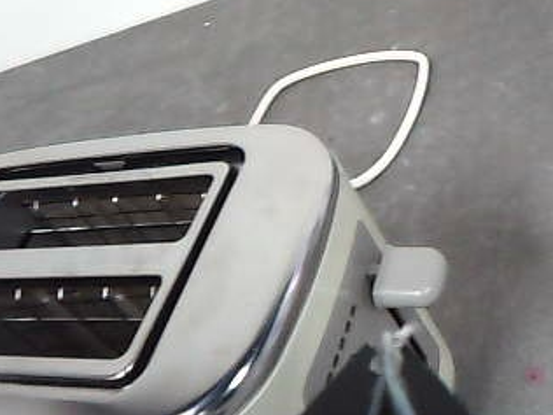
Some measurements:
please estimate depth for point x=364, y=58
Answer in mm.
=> 650
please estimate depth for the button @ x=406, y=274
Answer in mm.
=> 318
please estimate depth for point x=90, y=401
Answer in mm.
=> 285
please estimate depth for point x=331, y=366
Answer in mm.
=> 293
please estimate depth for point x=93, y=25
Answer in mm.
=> 887
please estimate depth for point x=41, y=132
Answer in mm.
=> 812
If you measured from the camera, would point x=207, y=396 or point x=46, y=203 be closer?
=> point x=207, y=396
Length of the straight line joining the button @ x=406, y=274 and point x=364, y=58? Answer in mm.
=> 365
